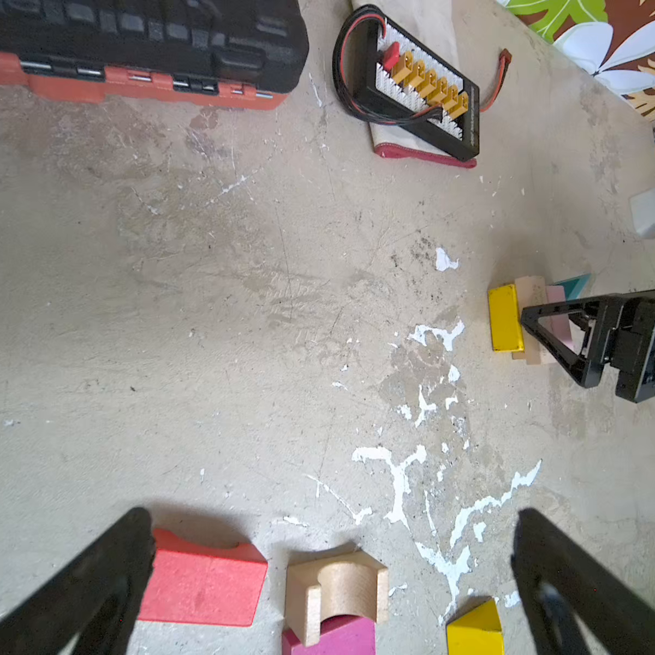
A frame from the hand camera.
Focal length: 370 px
- the red painted block relative to the jaws, all three axes please
Give it in millimeters.
- Left by 64 mm, down by 105 mm, forward by 50 mm.
- How far left or right should I steer the arm to line up with the tower (millimeters)?
- Right by 168 mm.
- How far ahead, along the approach direction, is the tower from the gripper fingers (millimeters)?
- Around 252 mm.
